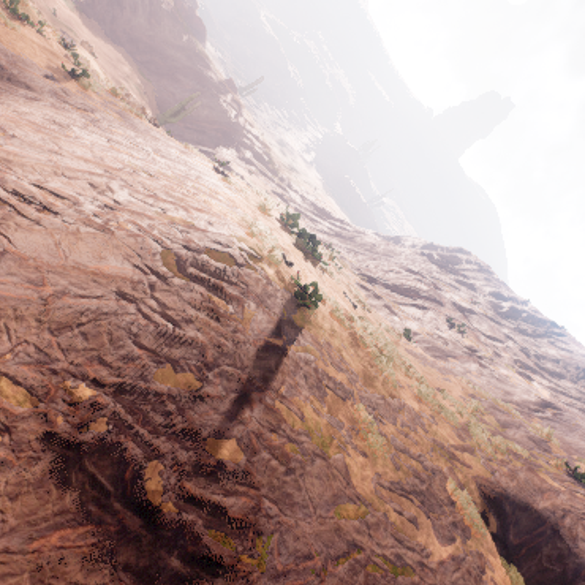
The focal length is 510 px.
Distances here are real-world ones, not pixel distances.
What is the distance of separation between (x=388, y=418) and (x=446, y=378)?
6406mm

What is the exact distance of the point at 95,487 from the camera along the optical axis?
4.99 meters

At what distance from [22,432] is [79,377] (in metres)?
0.79

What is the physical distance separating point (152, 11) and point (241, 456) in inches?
2435

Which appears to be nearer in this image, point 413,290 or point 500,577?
point 500,577

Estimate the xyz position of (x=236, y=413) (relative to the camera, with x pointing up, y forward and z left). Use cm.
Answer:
(-149, 645, 67)

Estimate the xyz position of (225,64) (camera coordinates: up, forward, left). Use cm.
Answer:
(3429, 7549, 970)

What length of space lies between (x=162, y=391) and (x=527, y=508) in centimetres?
831

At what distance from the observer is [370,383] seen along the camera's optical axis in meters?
9.64

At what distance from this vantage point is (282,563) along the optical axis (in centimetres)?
559

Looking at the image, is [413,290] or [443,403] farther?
[413,290]

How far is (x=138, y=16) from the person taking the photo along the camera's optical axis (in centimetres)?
5502

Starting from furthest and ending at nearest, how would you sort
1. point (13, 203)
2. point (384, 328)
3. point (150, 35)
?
point (150, 35) → point (384, 328) → point (13, 203)

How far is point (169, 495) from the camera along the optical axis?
5333 mm

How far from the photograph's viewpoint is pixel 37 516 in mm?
4552

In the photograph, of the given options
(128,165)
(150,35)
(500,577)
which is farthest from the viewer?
(150,35)

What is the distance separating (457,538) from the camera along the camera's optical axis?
8.05m

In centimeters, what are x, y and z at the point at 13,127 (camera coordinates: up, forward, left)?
(260, 819, 431)

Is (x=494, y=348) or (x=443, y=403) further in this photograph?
(x=494, y=348)

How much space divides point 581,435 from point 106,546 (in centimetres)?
1936

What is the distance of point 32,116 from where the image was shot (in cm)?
961

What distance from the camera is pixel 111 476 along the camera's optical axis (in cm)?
513

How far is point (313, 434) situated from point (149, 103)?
48.4 m
